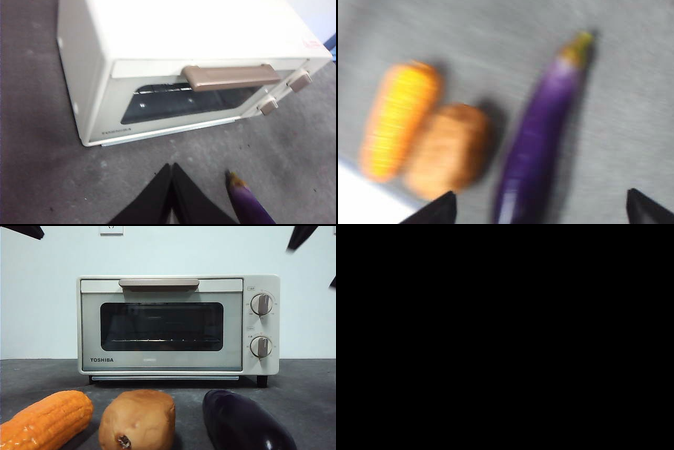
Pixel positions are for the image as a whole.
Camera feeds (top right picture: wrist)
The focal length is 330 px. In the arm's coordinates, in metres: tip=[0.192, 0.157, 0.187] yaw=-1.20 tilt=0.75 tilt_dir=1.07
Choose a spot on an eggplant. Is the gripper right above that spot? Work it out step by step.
Eggplant: pixel (539, 139)
Where the gripper would land: (647, 192)
Gap right in the picture ≈ -0.077 m
Gap up in the picture ≈ 0.042 m
Picture right, in the arm's axes = (cos(yaw), sin(yaw)) = (cos(-1.20), sin(-1.20)) = (0.362, -0.932)
Picture up, in the arm's axes = (-sin(yaw), cos(yaw)) = (0.932, 0.362)
Move = gap right · picture right + gap up · picture up = -0.077 · (0.362, -0.932) + 0.042 · (0.932, 0.362) = (0.011, 0.087) m
Target = tip + move = (0.192, 0.157) + (0.011, 0.087) = (0.203, 0.244) m
Length of the move = √(0.011² + 0.087²) = 0.088 m
Lined up (within 0.02 m)? 0.088 ≥ 0.02, so no
